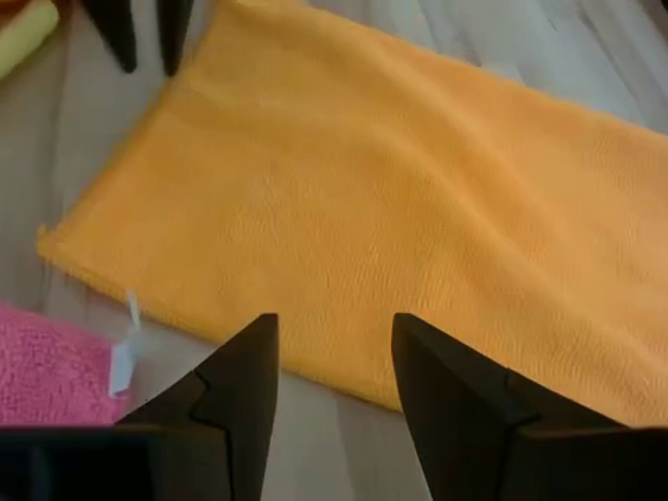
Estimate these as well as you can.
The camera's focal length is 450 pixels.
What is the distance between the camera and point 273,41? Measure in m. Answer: Point 273,41 sits about 0.24 m away.
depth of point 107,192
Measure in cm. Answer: Looks like 19 cm.
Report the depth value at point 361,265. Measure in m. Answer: Depth: 0.20 m.
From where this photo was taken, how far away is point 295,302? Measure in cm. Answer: Its depth is about 19 cm.
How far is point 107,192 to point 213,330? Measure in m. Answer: roughly 0.08 m
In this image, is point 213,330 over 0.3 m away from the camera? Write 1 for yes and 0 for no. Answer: 0
